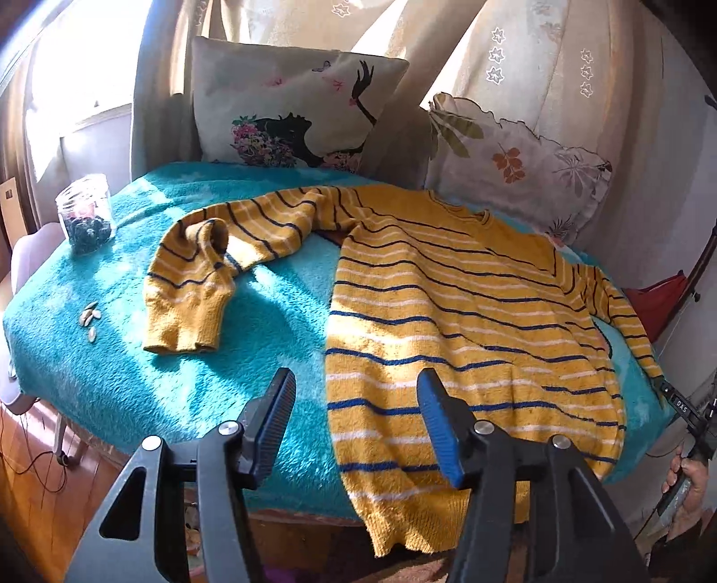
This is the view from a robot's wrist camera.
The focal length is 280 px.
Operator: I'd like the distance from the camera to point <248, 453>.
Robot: 2.6 inches
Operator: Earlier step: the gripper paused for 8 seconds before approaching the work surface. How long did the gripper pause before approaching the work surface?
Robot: It paused for 8 seconds.
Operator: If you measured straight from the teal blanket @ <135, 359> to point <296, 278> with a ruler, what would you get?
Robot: 6.7 inches
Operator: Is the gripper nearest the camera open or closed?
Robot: The gripper is open, with its jaws spread apart.
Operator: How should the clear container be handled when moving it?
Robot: Grip it gently around the sides and keep it upright so its contents don't spill.
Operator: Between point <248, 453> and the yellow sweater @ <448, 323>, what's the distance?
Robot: 8.8 inches
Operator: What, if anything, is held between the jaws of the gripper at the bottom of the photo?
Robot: Nothing.
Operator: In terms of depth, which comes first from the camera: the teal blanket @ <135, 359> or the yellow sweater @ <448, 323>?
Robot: The teal blanket
